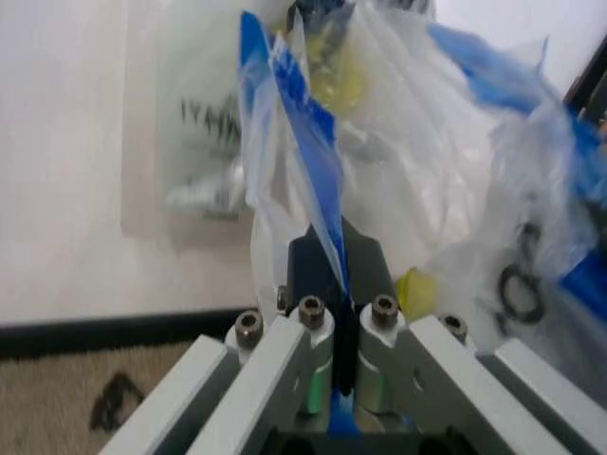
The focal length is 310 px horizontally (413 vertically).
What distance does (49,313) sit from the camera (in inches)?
16.02

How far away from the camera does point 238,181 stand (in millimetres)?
337

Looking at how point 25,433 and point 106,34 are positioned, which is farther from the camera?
point 25,433

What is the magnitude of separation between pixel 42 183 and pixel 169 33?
0.200 metres

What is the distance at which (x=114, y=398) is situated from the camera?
1.420ft

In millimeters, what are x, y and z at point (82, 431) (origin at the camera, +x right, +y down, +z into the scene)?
(-286, 200, 400)

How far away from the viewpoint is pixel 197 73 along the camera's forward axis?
0.913ft

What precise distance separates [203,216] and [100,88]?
13.4cm

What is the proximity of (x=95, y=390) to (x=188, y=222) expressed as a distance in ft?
0.854

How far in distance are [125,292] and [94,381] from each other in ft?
0.358

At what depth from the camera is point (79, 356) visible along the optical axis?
45.2 centimetres

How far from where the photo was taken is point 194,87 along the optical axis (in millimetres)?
283

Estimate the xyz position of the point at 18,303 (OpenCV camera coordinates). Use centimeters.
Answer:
(-35.7, 7.2, 38.6)

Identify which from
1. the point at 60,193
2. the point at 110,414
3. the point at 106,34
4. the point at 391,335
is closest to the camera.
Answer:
the point at 391,335

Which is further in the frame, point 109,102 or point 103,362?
point 103,362

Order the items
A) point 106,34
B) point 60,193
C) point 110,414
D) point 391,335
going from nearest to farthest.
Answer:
point 391,335 → point 106,34 → point 60,193 → point 110,414

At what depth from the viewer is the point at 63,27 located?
27.1cm

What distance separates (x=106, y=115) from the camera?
0.313m

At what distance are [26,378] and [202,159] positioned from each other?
35.5 cm

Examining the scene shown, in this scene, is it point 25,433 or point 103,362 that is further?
point 103,362

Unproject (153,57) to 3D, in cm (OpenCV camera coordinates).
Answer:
(-12.5, -10.8, 25.9)

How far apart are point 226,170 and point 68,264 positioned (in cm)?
23.0

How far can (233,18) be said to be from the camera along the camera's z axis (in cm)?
27.3
